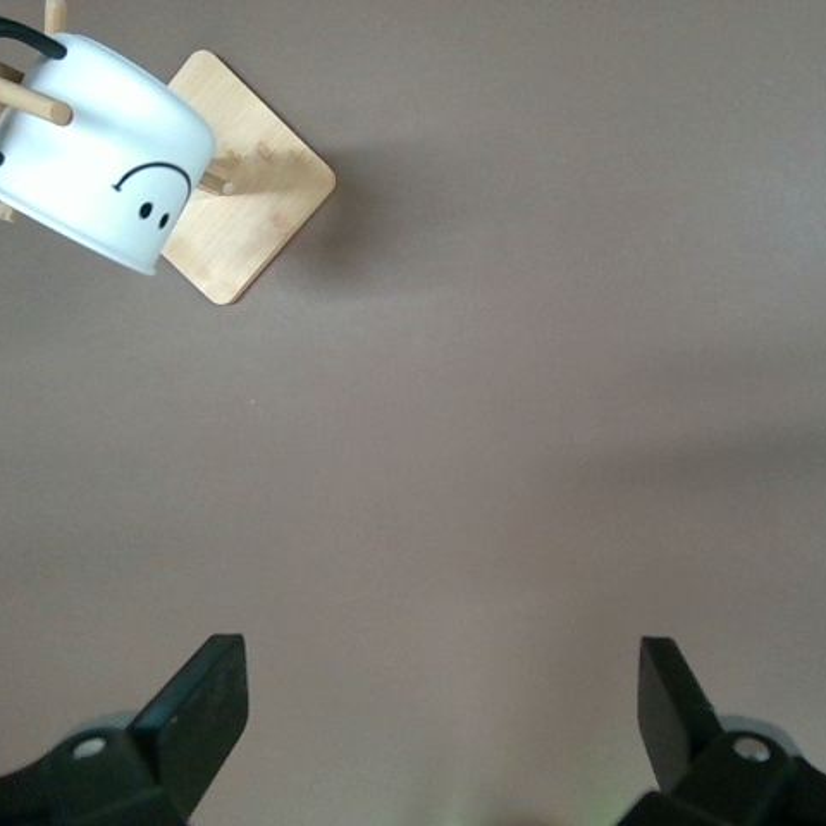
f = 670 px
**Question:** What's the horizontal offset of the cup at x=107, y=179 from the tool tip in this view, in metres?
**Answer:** Left: 0.171 metres.

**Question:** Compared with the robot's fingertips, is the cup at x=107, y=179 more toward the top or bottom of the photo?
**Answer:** Top.

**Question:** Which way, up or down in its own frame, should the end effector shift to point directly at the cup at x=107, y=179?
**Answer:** Up.

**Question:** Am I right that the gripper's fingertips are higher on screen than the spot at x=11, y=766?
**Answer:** Yes.

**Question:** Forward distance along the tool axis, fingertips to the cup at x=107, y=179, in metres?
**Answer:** Approximately 0.167 metres.

